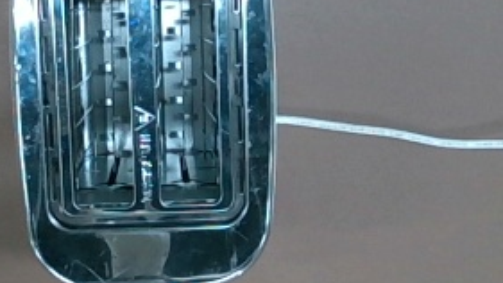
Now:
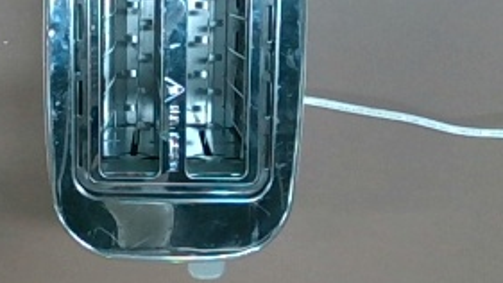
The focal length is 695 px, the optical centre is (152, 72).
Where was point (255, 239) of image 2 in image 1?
[234, 265]
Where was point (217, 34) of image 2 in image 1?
[192, 59]
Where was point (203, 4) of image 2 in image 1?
[175, 29]
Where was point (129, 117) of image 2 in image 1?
[109, 146]
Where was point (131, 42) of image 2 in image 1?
[106, 70]
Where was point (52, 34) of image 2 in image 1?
[20, 68]
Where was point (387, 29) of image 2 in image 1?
[365, 45]
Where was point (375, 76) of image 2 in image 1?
[355, 92]
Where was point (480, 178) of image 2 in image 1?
[468, 190]
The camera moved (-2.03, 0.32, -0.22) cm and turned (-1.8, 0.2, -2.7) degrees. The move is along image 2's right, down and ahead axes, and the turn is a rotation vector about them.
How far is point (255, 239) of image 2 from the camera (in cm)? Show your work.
In image 1: (234, 265)
Lens distortion: small
With the camera's turn undone = (234, 265) rotated by (1.8, -0.2, 2.7) degrees = (222, 245)
Disparity in x = 222 - 255 = -33 px
Pixels from centre = 222 - 152 = 70 px
Depth = (focal length * move right - pixels from centre * move ahead) / disparity = (695 * (-2.03) - 70 * (-0.22)) / (-33) = (-1410.85 - (-15.4)) / (-33) = -1395.45 / (-33) = 42.3 cm
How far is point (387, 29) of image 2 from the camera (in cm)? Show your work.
In image 1: (365, 45)
Lens distortion: small
With the camera's turn undone = (365, 45) rotated by (1.8, -0.2, 2.7) degrees = (364, 33)
Disparity in x = 364 - 387 = -23 px
Pixels from centre = 364 - 152 = 212 px
Depth = (focal length * move right - pixels from centre * move ahead) / disparity = (695 * (-2.03) - 212 * (-0.22)) / (-23) = (-1410.85 - (-46.64)) / (-23) = -1364.21 / (-23) = 59.3 cm
